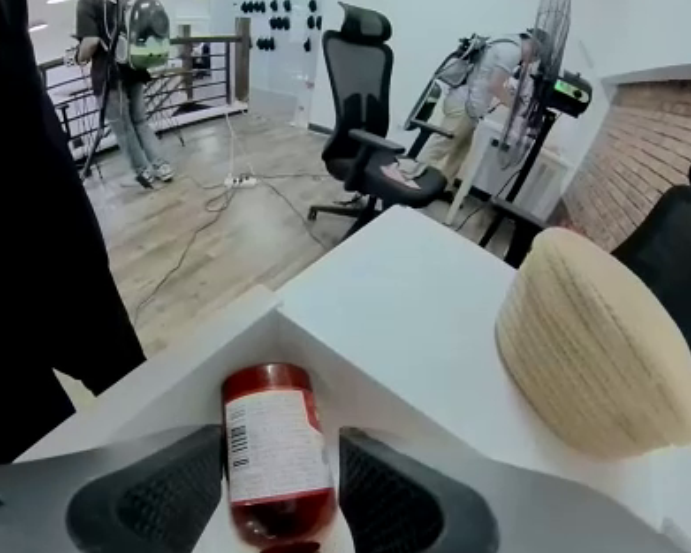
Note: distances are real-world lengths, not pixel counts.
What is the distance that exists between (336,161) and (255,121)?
2.546m

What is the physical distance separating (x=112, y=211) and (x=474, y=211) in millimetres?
2786

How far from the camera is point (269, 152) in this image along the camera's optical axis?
234.3 centimetres

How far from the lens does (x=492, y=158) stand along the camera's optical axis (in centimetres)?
216.1

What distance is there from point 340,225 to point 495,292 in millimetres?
1437

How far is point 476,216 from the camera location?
2.205m

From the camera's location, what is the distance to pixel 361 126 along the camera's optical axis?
4.239ft

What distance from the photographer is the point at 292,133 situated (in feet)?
9.413

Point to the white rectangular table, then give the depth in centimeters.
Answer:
[419, 299], 26.3 centimeters

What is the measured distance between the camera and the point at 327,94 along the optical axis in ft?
9.230

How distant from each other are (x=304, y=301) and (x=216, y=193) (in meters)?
1.790

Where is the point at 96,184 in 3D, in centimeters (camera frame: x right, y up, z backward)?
(-195.5, 82.2, -154.4)

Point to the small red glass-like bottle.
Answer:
(274,479)

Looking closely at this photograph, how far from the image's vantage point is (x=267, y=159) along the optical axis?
2.226 metres

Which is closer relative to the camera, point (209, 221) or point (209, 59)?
point (209, 221)

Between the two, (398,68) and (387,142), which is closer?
(387,142)

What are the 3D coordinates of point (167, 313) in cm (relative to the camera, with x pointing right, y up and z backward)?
(-74.7, -14.9, -95.7)

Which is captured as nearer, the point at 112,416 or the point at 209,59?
the point at 112,416

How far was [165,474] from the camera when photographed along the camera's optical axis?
0.050 m
